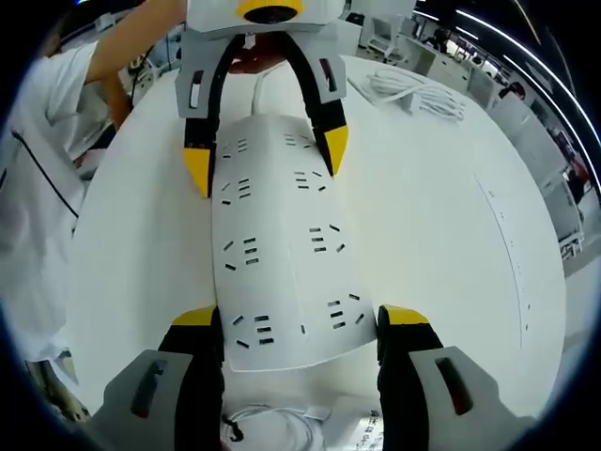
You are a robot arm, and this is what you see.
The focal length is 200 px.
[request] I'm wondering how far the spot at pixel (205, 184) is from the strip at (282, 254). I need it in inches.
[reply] 3.5 inches
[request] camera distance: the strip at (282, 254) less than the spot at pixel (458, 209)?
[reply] yes
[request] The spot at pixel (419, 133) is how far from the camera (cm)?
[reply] 23.3 centimeters
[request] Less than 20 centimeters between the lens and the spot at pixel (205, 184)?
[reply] yes
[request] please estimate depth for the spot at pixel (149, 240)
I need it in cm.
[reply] 13.5 centimeters
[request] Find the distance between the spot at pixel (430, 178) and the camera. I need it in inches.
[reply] 7.5 inches
